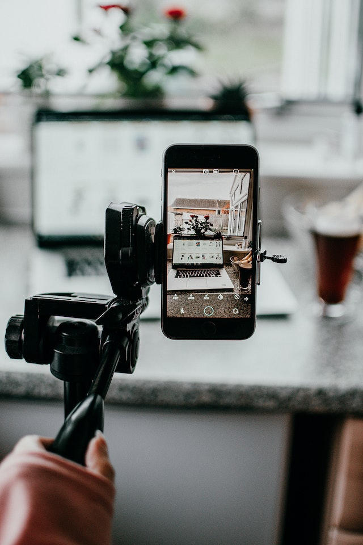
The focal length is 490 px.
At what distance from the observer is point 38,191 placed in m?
0.98

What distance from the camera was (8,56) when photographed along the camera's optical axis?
1.28 meters

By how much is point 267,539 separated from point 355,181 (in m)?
0.81

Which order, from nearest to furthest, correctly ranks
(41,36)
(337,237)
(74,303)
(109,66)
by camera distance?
(74,303) → (337,237) → (109,66) → (41,36)

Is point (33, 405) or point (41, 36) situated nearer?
point (33, 405)

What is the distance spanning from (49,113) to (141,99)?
0.73ft

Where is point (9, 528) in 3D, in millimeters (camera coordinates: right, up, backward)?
(-78, -116, -223)

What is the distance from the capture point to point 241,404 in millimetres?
610

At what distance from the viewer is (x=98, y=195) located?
3.26 feet

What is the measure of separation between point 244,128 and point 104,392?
2.67ft

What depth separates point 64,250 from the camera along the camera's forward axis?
39.5 inches

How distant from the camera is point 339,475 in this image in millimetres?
668

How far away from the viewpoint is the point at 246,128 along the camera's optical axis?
101cm

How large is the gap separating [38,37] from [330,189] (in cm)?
84

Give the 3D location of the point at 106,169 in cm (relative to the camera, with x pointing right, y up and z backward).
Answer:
(-15, 21, -99)

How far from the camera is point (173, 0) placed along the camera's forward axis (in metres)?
1.22

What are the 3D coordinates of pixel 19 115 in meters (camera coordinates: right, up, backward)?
(-0.36, 0.35, -1.11)

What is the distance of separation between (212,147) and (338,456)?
19.0 inches

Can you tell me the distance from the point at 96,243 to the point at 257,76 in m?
0.66

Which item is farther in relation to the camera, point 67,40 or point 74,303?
point 67,40

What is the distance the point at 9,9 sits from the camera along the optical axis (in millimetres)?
1260

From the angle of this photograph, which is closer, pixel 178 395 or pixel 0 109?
pixel 178 395

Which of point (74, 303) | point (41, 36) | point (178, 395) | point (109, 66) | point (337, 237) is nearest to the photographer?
point (74, 303)
